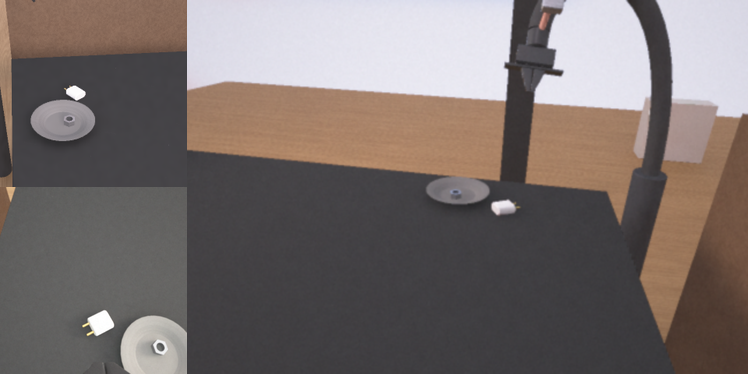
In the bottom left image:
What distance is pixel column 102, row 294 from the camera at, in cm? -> 45.8 cm
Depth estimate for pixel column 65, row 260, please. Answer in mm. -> 487 mm
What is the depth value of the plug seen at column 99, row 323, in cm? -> 40.6 cm
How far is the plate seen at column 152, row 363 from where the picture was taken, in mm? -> 400 mm
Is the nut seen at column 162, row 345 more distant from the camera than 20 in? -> no
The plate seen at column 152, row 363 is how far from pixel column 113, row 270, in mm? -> 218 mm
